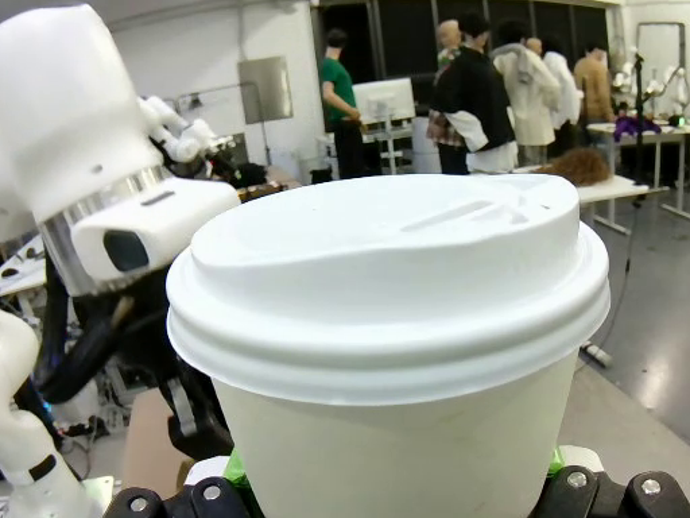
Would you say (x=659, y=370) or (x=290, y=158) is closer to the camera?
(x=659, y=370)

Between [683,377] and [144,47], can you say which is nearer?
[683,377]

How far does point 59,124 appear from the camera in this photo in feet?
0.77

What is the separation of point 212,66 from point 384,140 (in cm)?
246.2

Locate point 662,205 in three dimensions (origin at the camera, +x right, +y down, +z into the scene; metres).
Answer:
(3.190, -0.582, 4.234)

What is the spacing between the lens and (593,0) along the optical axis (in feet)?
19.50

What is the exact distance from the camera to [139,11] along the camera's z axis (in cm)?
491.7

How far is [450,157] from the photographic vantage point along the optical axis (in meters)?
3.32

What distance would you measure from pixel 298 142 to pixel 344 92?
7.043 ft

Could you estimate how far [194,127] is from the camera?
2.15 metres

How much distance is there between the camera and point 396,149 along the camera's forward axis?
531.1 cm

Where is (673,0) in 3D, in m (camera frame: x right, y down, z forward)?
(4.166, -3.430, 4.703)

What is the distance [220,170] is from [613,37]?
6.69 m

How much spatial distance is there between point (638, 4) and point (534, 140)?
14.760ft

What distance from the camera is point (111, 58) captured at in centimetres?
25.9

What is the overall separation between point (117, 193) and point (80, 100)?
5.9 cm

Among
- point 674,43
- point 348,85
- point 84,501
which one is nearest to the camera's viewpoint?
point 84,501

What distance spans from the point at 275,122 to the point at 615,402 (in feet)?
17.44

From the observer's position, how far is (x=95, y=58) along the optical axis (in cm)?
24.6

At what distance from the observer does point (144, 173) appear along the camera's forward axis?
0.896 feet

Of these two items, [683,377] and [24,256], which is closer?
[683,377]

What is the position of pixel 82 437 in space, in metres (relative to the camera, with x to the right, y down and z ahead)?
(-1.333, 0.876, 2.122)

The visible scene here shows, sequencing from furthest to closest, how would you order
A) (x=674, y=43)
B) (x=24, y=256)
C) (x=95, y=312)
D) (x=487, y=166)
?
1. (x=674, y=43)
2. (x=487, y=166)
3. (x=24, y=256)
4. (x=95, y=312)
